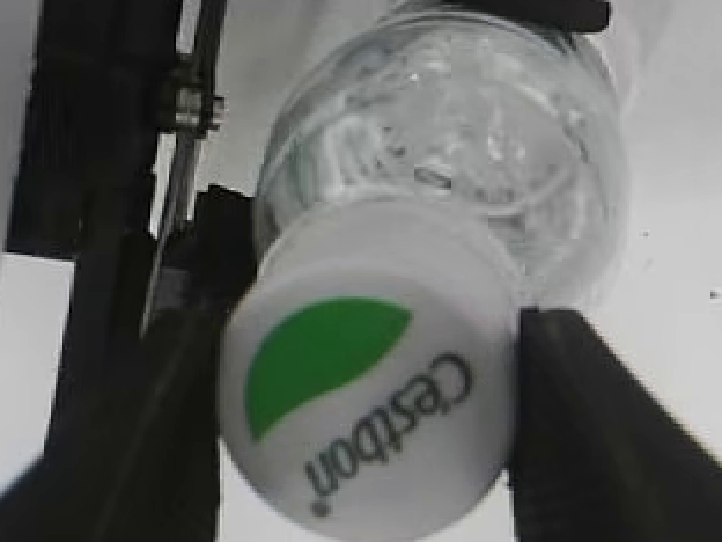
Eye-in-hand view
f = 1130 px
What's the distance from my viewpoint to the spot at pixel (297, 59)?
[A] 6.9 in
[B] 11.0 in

[B] 11.0 in

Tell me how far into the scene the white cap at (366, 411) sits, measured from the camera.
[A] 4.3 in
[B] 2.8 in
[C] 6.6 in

[A] 4.3 in

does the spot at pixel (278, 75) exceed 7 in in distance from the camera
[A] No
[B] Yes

[B] Yes

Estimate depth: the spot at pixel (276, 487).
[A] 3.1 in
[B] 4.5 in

[B] 4.5 in

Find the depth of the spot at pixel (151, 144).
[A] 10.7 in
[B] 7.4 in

[B] 7.4 in

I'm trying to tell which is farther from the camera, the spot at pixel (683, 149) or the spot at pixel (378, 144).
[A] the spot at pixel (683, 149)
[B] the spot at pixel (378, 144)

[A] the spot at pixel (683, 149)

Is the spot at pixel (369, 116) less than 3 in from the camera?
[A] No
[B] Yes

[A] No

